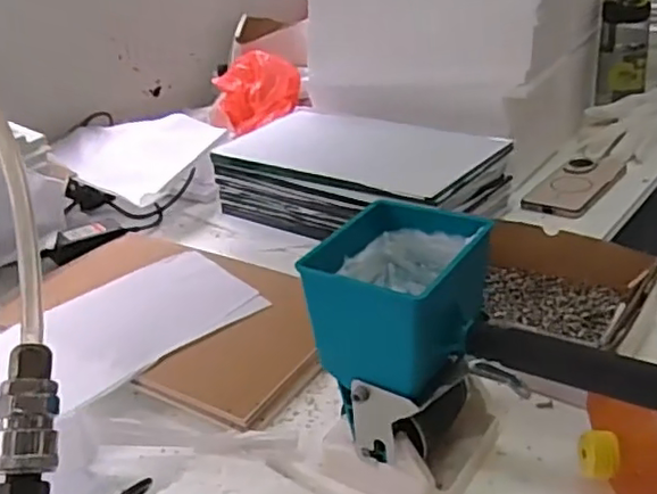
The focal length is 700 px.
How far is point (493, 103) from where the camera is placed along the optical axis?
0.927m

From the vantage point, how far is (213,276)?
76.6 cm

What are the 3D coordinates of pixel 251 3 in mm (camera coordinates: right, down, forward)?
(-171, -542, 1564)

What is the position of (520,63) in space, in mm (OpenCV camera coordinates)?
(247, -237, 904)

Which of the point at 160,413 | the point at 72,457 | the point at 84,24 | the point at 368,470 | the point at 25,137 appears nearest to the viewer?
the point at 368,470

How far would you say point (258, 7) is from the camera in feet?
5.173

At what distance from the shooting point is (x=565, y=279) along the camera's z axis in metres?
0.687

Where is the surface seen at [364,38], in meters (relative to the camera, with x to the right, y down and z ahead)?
(0.052, -0.302, 1.014)

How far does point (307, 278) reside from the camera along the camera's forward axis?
17.41 inches

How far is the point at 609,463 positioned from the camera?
44.2 centimetres

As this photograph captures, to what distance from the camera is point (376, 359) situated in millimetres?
439

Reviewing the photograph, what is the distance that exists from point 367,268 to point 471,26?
21.48 inches

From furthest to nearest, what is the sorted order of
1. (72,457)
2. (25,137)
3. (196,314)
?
1. (25,137)
2. (196,314)
3. (72,457)

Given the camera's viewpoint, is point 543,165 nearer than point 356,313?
No

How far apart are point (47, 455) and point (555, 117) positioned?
99.0cm

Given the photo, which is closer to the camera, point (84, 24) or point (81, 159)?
point (81, 159)

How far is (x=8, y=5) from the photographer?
3.958 ft

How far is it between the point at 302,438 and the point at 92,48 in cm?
100.3

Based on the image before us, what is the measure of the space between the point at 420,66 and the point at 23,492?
0.841 metres

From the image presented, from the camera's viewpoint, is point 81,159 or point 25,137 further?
point 81,159

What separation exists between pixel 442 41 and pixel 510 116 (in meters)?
0.142

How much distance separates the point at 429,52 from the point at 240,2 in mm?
714

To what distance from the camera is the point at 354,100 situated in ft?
3.436
